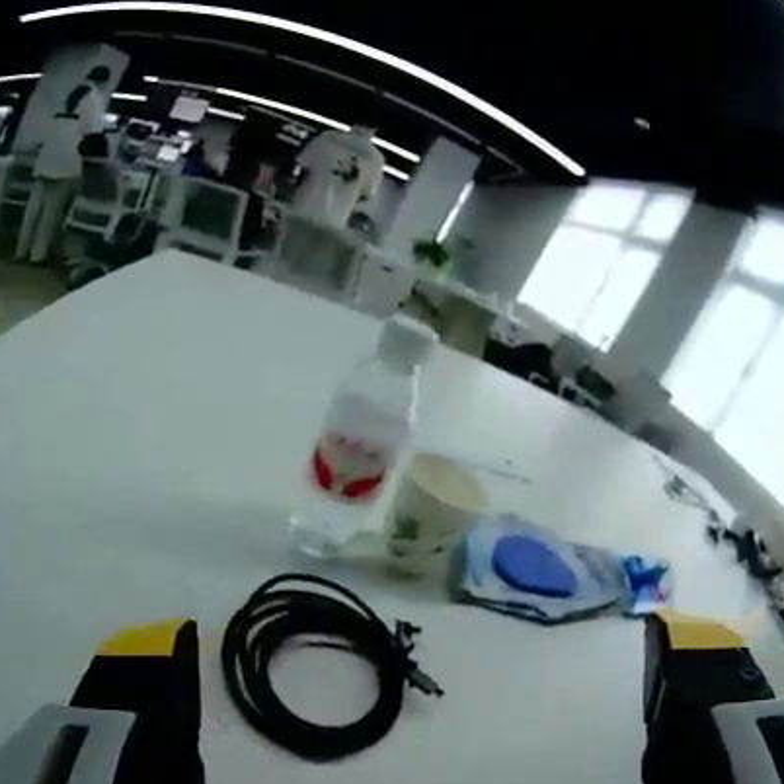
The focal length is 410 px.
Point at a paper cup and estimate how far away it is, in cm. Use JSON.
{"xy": [439, 498], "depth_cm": 28.3}
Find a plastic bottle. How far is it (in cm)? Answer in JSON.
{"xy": [371, 416], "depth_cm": 23.9}
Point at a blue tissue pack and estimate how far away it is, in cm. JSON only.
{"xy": [517, 570], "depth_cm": 36.9}
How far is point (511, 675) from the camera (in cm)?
27.3
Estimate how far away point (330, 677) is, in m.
0.214
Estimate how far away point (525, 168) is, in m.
4.358
